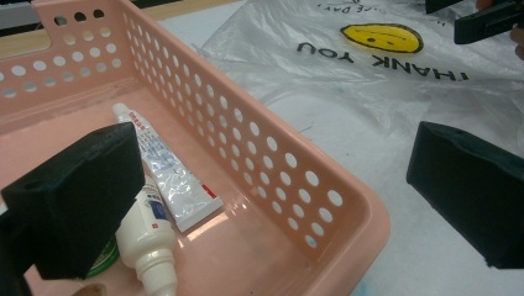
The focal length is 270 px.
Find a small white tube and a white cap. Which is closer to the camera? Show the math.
Small white tube: pixel (192, 201), depth ≈ 18.7 cm
White cap: pixel (158, 275), depth ≈ 14.6 cm
Comparison: 14.6 < 18.7
Closer to the camera: white cap
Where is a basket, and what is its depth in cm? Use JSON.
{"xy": [292, 242], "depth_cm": 17.9}
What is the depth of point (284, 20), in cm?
40.8
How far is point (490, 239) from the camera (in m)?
0.06
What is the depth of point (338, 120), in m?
0.27
